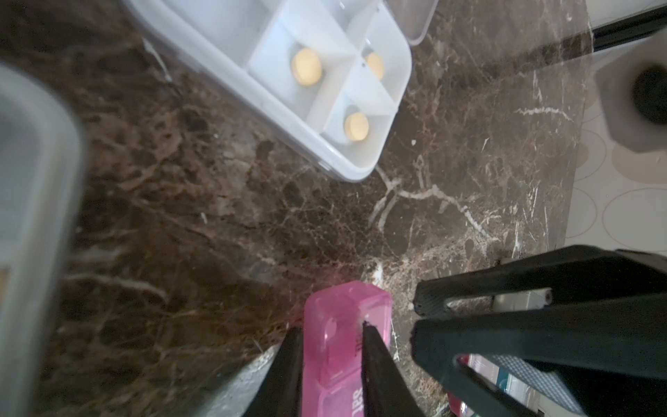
Query: Locate the pink pillbox with one point. Return JSON.
Result: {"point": [346, 306]}
Query: Tell me which of the marble at pixel (181, 216) and the spot at pixel (532, 89) sits nearer to the lens. Return JSON.
Result: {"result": "marble at pixel (181, 216)"}
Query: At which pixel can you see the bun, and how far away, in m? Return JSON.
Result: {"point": null, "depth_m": null}
